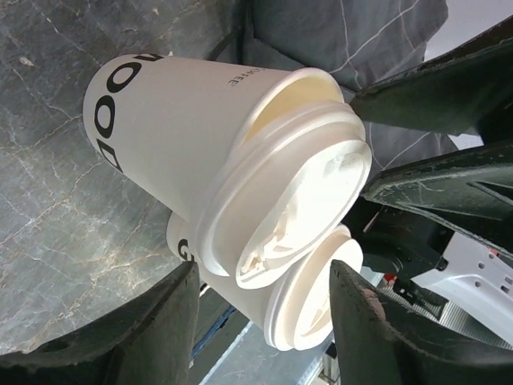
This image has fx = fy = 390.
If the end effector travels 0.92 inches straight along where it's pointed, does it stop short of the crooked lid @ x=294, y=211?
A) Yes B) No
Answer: B)
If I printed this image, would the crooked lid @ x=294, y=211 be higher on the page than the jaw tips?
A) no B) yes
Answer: B)
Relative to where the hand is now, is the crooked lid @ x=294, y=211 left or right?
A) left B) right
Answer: B)
